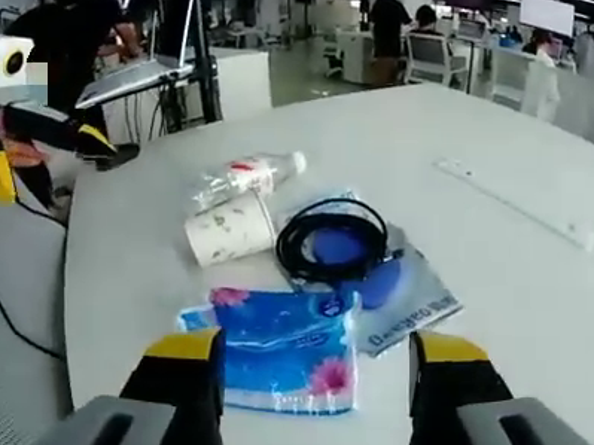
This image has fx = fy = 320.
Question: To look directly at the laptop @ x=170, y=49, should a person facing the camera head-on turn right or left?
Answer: right

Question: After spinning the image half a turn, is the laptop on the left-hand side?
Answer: no

